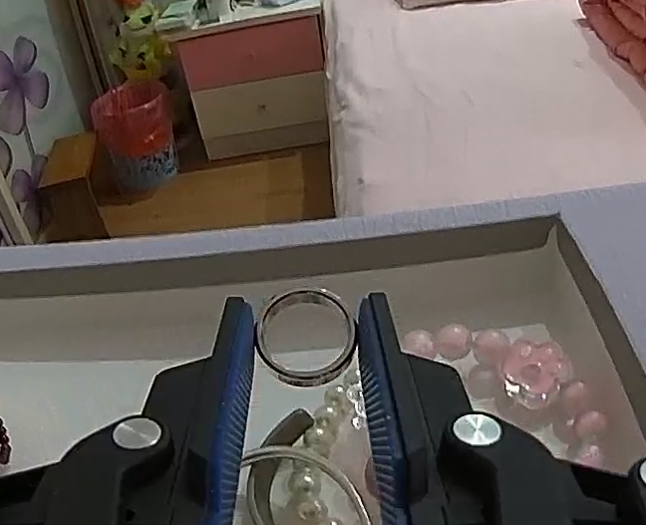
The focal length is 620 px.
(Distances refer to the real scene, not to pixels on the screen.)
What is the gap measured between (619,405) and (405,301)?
0.10 metres

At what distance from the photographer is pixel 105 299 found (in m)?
0.26

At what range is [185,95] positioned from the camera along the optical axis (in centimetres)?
196.5

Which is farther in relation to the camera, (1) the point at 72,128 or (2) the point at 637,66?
(1) the point at 72,128

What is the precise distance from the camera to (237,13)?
1.73 meters

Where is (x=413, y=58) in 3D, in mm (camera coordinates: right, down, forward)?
(197, -435, 1264)

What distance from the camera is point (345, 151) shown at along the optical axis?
102.7 centimetres

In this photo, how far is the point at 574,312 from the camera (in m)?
0.21

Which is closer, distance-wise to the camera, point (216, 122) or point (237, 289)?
point (237, 289)

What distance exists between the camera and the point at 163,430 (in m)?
0.09

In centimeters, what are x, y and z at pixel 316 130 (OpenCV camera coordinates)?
(-2.0, -41.3, 189.6)

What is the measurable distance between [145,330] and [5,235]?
58.59 inches

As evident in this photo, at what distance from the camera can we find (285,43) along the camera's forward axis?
1.73m

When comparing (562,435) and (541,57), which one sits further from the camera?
(541,57)

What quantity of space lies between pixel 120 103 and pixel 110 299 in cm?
178.8

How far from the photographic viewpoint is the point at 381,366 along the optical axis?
105 mm

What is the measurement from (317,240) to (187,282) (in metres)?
0.06
